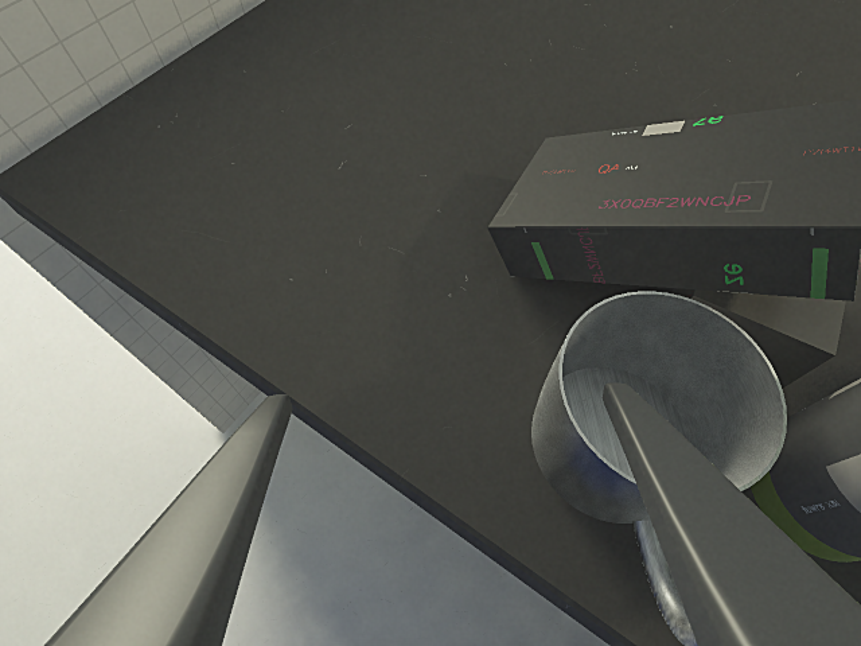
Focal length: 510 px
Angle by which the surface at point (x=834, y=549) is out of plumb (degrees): 0°
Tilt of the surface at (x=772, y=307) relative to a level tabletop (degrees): 0°
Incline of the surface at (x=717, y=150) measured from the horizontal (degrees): 31°
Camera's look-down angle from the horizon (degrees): 61°
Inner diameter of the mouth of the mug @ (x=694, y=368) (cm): 7.2 centimeters
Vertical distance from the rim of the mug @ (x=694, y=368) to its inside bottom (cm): 6.1 centimeters
